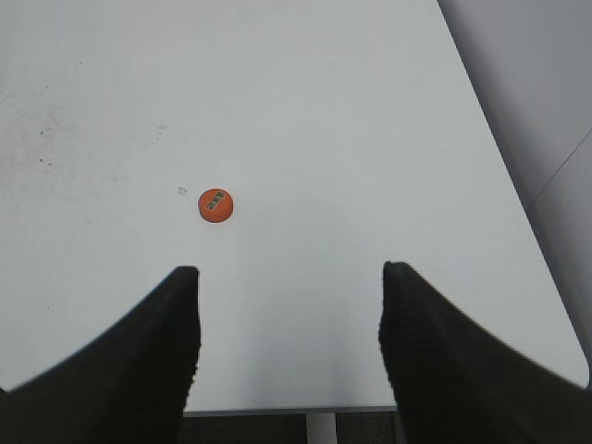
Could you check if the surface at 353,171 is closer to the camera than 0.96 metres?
yep

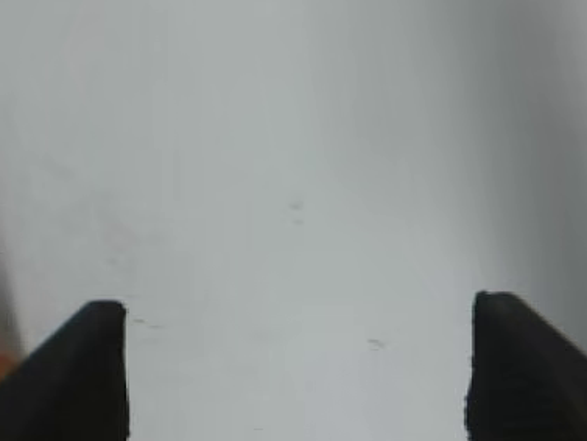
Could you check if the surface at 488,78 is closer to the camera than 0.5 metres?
yep

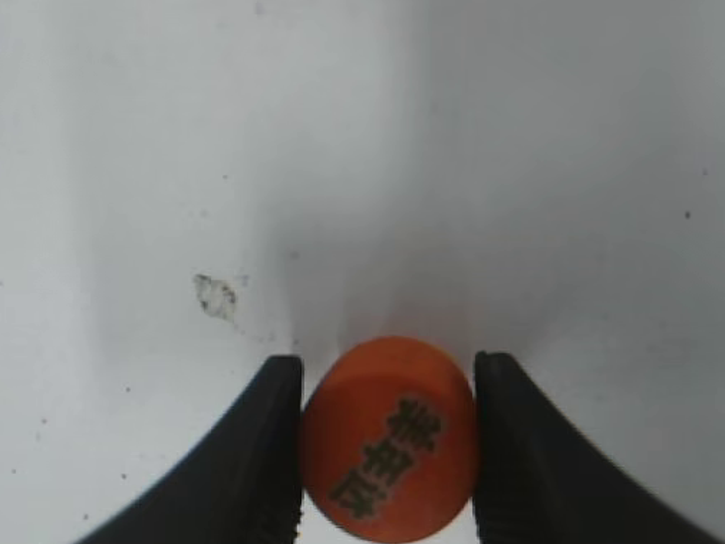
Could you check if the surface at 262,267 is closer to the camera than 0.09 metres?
nope

